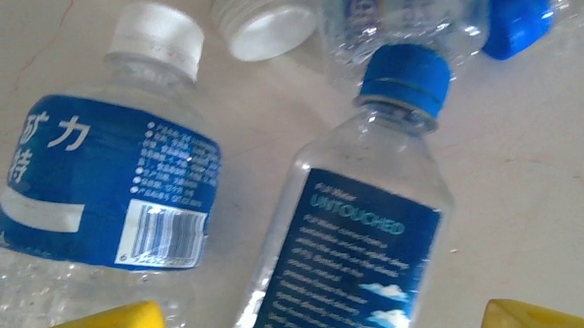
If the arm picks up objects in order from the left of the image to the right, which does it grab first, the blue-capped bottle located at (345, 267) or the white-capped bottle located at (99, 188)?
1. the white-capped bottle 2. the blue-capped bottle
1. the white-capped bottle
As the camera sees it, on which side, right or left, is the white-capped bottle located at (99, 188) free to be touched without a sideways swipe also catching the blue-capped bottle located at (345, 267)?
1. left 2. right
1. left
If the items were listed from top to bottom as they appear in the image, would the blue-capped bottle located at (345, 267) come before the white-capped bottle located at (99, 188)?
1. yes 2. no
2. no
